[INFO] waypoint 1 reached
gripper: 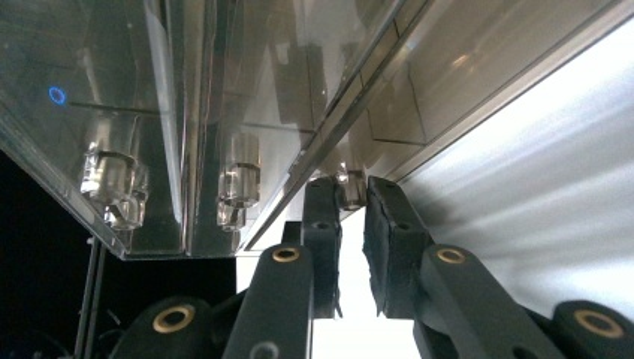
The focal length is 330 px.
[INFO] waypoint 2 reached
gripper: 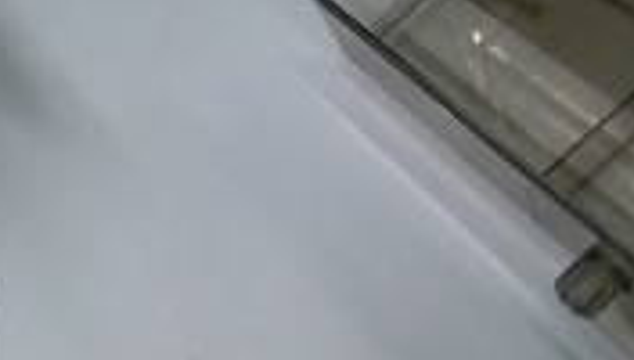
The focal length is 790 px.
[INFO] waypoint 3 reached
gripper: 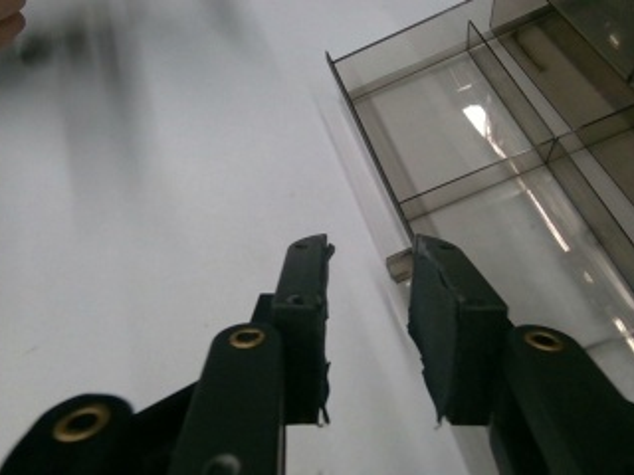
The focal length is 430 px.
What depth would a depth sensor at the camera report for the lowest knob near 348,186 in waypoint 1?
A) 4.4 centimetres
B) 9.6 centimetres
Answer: B
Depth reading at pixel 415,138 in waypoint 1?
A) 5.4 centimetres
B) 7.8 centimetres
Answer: B
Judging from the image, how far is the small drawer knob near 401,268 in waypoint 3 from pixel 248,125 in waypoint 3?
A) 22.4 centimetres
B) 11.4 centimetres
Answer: B
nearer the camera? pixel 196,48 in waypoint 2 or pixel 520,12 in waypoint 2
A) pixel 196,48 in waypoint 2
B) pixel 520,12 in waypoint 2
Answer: B
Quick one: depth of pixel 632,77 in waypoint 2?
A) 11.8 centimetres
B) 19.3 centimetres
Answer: B
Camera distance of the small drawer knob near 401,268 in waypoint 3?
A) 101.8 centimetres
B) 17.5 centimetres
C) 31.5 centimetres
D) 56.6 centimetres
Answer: B
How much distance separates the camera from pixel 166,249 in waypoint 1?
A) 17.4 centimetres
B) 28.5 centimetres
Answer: A
